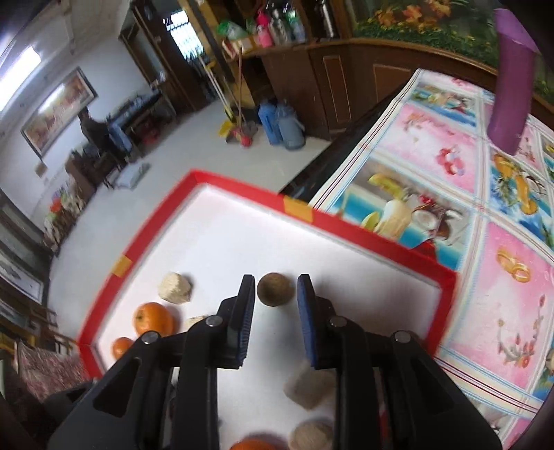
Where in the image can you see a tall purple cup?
(512,80)

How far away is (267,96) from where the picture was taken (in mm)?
1734

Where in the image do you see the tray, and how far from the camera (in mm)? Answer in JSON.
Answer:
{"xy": [346, 228], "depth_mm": 140}

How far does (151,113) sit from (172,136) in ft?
3.663

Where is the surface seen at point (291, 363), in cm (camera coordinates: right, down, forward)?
(1.1, 8.9, 12.0)

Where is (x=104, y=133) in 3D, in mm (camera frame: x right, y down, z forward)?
(-2525, -1411, 2159)

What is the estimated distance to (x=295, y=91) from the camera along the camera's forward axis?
1243 mm

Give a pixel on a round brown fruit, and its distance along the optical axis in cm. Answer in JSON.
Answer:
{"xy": [275, 289], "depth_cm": 13.5}

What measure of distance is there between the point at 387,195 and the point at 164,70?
383.8 centimetres

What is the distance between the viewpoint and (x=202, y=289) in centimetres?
16.7

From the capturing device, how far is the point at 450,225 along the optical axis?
14.2 centimetres

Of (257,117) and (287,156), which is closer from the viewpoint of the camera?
(287,156)

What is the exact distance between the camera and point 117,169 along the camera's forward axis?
9.520 feet

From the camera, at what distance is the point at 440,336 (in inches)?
3.20

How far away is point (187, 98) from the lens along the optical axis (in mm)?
2816

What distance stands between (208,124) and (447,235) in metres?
2.870

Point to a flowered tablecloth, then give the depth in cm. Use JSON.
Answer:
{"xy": [450, 173], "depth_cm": 16.6}

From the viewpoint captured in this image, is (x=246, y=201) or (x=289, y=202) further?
(x=246, y=201)

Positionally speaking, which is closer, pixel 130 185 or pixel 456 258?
pixel 456 258

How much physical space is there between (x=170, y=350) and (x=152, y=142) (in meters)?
3.872

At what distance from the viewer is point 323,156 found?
0.243m
